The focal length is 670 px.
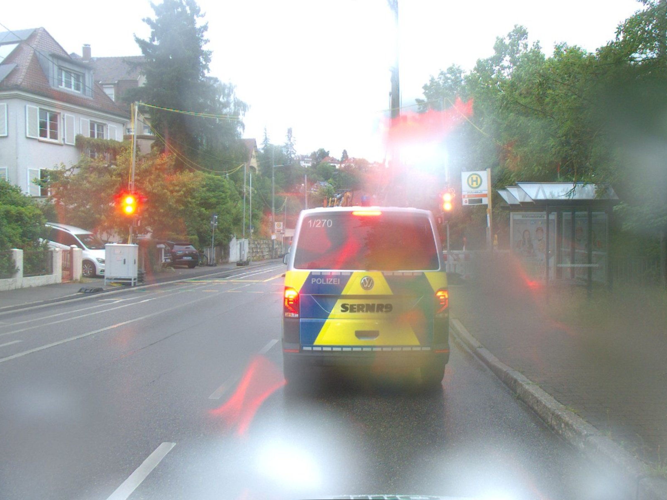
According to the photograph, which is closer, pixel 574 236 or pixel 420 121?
pixel 574 236

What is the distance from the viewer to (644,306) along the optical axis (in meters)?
12.1

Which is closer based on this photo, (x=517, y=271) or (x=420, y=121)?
(x=517, y=271)

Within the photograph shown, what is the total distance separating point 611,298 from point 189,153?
39725 mm

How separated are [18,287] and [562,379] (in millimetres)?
17109

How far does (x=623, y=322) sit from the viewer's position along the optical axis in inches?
452

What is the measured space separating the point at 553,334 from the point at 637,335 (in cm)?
130

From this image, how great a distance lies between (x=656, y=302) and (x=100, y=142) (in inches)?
1289

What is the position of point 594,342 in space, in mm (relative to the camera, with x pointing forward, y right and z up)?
(10028, 3921, -1328)

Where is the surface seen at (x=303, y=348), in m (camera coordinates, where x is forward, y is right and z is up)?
(7.00, -0.31, -0.97)

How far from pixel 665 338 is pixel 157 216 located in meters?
22.3

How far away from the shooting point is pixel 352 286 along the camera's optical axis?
6.98 metres

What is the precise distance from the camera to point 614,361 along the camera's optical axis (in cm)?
828

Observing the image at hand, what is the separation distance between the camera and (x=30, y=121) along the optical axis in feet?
113

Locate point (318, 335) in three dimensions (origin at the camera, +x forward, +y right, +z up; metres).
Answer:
(7.04, -0.16, -0.85)

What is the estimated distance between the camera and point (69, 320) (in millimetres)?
13286

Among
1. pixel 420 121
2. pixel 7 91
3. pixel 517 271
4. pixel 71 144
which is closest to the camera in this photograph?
pixel 517 271

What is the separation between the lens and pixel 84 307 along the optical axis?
16.1 metres

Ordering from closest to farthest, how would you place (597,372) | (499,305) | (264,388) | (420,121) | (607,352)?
(264,388), (597,372), (607,352), (499,305), (420,121)

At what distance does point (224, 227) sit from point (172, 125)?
12.7 meters

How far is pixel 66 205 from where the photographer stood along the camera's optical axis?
98.3ft

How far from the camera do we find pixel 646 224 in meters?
18.2

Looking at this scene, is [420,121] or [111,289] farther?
[420,121]
